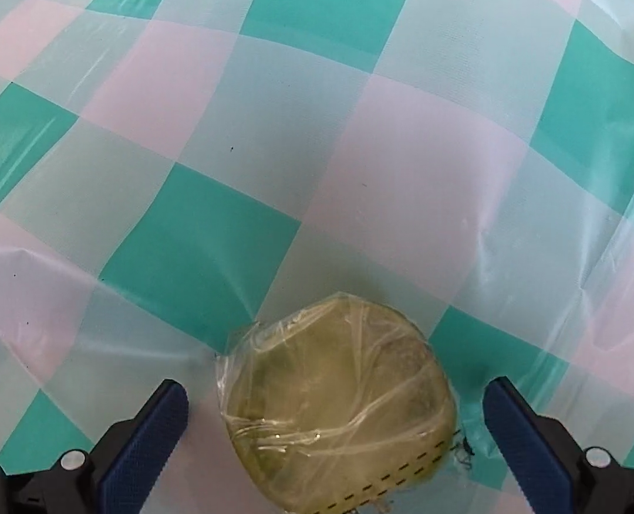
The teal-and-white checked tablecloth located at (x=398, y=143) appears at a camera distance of 11.0 centimetres.
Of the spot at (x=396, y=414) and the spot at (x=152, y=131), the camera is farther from the spot at (x=152, y=131).
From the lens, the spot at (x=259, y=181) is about 12.7 centimetres away.
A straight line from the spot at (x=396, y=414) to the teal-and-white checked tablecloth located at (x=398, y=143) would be 8.1 centimetres long.
